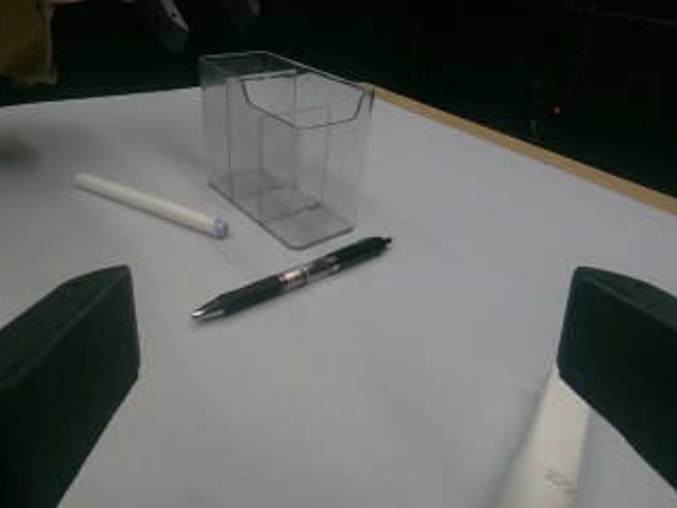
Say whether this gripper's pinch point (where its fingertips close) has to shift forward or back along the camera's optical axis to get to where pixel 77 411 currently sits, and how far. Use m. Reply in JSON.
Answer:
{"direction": "back", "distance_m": 0.049}

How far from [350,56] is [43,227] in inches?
51.15

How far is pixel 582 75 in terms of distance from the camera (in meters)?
1.908

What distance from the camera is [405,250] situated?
0.330 meters

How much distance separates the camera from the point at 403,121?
1.874 feet

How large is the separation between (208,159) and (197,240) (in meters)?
0.084

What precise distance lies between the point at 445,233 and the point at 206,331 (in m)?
0.198

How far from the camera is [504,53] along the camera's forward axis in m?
1.623

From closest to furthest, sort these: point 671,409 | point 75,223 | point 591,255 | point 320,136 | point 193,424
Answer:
point 671,409 → point 193,424 → point 320,136 → point 75,223 → point 591,255

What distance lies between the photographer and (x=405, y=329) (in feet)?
0.861

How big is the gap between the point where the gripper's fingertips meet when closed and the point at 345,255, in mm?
190

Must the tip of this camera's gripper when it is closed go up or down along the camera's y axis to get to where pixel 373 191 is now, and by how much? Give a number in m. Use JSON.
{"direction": "up", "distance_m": 0.061}

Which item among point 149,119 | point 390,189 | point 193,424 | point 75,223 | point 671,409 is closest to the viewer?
point 671,409

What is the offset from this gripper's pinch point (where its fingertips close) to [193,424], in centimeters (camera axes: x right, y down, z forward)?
(-6.2, 6.8, 8.2)

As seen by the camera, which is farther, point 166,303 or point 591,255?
point 591,255

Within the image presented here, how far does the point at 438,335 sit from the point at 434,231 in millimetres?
115

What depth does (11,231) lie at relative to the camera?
0.296 m

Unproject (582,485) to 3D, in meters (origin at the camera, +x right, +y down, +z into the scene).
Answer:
(0.099, 0.094, 0.195)

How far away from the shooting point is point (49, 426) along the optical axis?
57 mm

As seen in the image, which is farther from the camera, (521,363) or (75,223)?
(75,223)

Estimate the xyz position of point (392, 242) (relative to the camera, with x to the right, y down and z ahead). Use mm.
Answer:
(38, -8, 338)

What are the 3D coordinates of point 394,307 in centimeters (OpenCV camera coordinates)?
(3.3, 3.2, 27.7)

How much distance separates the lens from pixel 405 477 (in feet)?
0.615

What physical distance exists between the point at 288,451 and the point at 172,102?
48.7cm

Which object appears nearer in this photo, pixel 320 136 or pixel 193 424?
pixel 193 424

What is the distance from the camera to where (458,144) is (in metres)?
0.518

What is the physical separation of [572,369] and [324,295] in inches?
7.68
